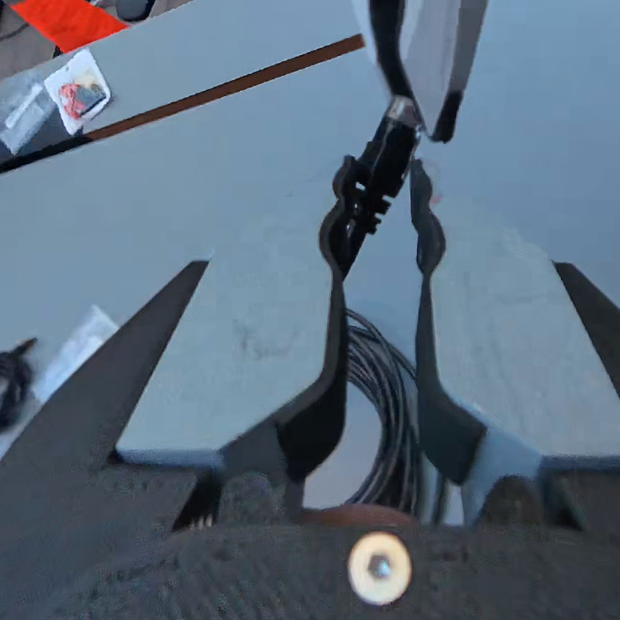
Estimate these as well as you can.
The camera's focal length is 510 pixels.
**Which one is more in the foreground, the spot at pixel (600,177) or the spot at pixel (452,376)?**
The spot at pixel (452,376)

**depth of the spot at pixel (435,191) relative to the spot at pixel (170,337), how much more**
About 27 millimeters

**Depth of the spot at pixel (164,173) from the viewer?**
About 615 millimeters

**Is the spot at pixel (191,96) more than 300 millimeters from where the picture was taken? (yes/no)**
Yes

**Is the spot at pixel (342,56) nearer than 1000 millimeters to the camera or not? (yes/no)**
Yes

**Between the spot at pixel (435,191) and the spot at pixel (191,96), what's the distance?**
About 590 millimeters

